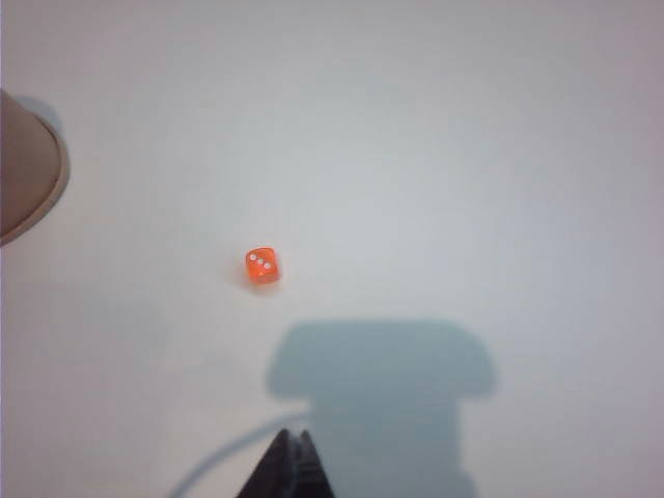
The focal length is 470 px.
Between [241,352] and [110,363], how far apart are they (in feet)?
0.167

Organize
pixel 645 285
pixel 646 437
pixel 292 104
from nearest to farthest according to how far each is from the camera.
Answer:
1. pixel 646 437
2. pixel 645 285
3. pixel 292 104

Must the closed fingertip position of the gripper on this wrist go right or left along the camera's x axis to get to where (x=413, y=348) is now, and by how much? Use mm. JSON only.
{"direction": "right", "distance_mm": 39}

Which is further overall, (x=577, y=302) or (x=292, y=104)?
(x=292, y=104)

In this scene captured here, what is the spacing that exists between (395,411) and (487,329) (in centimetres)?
5.0

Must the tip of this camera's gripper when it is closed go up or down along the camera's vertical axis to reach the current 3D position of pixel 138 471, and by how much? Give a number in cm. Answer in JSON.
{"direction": "down", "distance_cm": 4.4}

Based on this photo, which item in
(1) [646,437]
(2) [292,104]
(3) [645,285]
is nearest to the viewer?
(1) [646,437]

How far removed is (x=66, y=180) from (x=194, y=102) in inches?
2.69

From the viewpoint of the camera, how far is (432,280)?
19.9 cm

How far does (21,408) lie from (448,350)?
166 mm

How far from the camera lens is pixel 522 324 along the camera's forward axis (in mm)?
193

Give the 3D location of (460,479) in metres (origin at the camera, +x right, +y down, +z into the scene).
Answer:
(0.044, 0.084, 0.172)

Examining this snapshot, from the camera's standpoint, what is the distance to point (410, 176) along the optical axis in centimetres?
21.7

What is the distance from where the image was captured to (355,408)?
0.593 ft

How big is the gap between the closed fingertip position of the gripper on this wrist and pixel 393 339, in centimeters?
9.9

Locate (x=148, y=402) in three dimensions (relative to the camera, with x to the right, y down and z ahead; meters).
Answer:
(-0.072, 0.059, 0.181)

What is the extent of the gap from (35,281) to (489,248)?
0.631 ft

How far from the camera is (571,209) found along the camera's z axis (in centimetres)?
21.1

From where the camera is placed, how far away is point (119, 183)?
215 millimetres

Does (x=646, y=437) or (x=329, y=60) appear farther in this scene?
(x=329, y=60)

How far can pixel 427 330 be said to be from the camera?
7.54 inches

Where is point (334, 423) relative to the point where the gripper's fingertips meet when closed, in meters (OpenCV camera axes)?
(0.008, 0.029, 0.083)

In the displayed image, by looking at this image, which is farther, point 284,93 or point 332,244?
point 284,93

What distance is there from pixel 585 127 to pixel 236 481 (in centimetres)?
21.8

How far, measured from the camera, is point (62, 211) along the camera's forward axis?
0.689 ft

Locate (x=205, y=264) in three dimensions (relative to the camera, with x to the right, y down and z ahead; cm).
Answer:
(-5.6, 0.7, 20.1)

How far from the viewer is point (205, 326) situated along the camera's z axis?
0.192 metres
